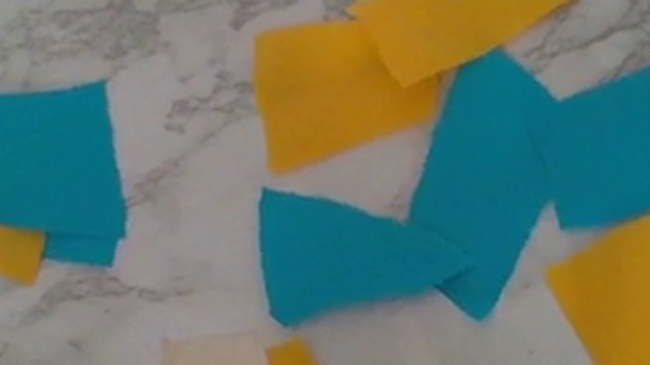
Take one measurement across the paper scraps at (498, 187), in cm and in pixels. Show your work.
True size ~ 3.6 cm
Edge pixels: (425, 163), (545, 203)
Size in the image = sqrt((545 - 425)**2 + (203 - 163)**2) = 126 px
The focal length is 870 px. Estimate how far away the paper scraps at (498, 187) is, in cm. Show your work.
Depth = focal length * true size / size in the image = 870 * 3.6 / 126 = 24.9 cm
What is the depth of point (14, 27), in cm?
34.7
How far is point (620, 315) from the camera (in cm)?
22.5
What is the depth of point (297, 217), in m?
0.271
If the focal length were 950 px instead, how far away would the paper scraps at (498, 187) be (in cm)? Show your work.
Depth = focal length * true size / size in the image = 950 * 3.6 / 126 = 27.1 cm
